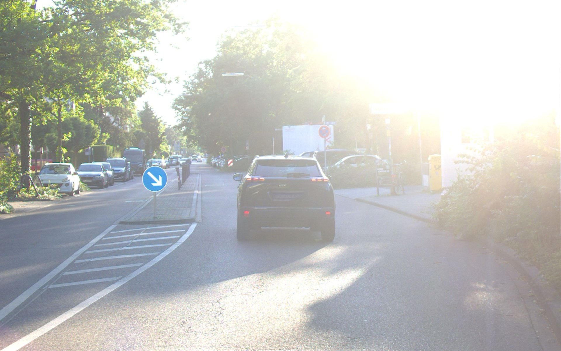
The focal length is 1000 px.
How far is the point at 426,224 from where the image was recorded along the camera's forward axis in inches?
891

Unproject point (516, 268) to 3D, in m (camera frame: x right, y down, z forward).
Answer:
(3.26, 1.31, 13.69)

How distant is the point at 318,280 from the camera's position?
40.7ft

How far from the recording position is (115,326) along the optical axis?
29.8 ft

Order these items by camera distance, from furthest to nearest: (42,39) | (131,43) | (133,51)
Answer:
(131,43) > (133,51) > (42,39)

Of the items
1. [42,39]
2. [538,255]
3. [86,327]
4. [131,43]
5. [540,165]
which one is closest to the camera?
[86,327]

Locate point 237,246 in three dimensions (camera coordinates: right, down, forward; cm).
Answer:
(-68, 124, 1679)

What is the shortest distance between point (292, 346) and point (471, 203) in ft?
36.4

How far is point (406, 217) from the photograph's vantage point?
24.9 meters

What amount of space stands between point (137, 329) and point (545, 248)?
267 inches

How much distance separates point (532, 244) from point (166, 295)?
22.3ft

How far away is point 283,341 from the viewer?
8.37 metres

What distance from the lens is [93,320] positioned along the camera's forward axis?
9418 millimetres

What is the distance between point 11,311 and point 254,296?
8.54ft

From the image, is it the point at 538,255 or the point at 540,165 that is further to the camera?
the point at 540,165

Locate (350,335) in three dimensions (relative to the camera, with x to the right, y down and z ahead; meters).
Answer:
(0.63, 1.41, 8.74)

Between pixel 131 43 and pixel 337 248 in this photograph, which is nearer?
pixel 337 248

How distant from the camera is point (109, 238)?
18.7 metres

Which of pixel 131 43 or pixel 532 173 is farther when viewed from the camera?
pixel 131 43

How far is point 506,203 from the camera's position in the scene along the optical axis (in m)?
18.0

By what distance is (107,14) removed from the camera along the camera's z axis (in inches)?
1480

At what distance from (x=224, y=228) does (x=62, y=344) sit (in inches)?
501

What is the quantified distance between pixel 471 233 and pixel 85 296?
367 inches
